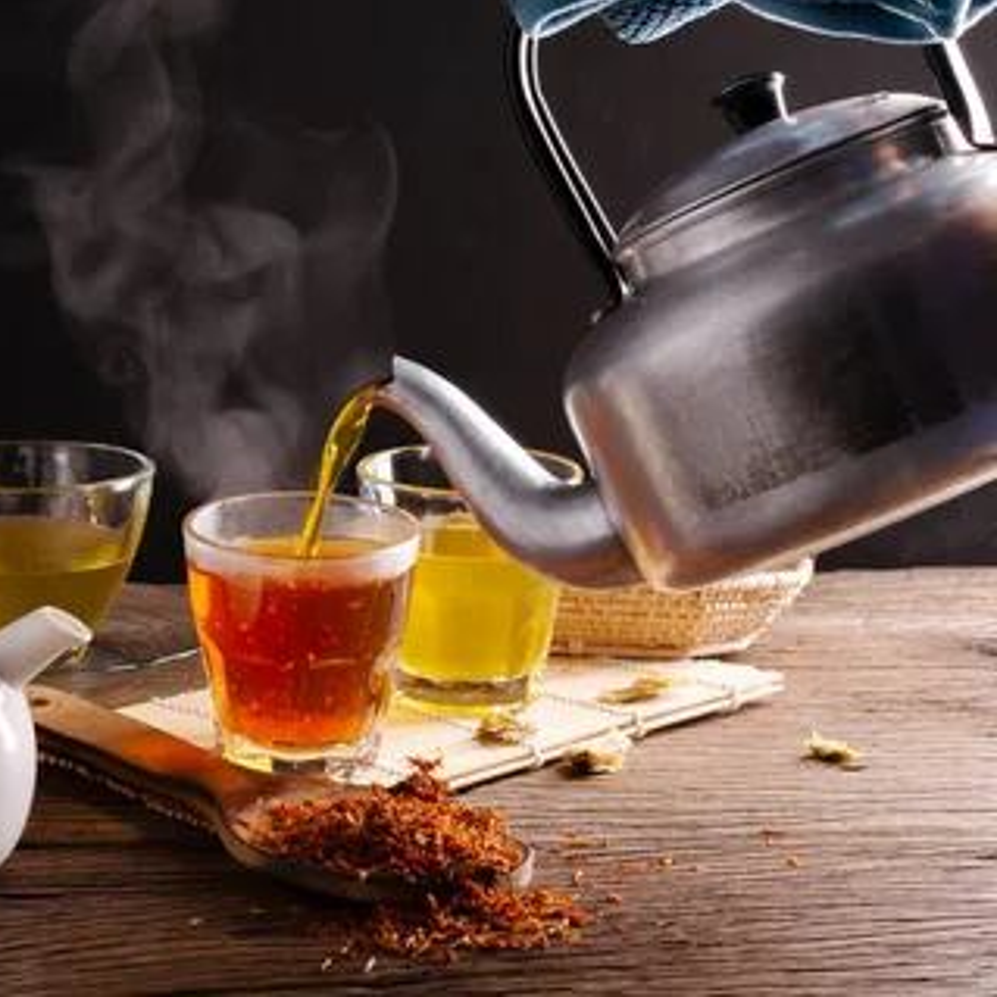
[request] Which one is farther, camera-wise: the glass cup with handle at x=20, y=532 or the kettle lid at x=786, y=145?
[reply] the glass cup with handle
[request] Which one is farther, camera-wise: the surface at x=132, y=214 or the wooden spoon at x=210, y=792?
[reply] the surface at x=132, y=214
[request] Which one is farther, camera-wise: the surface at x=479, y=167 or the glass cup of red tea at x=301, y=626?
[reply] the surface at x=479, y=167
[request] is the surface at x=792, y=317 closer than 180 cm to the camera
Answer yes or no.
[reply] yes
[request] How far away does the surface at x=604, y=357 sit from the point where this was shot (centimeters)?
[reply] 104.4 cm
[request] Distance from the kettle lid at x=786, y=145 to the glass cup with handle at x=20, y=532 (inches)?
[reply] 14.6 in
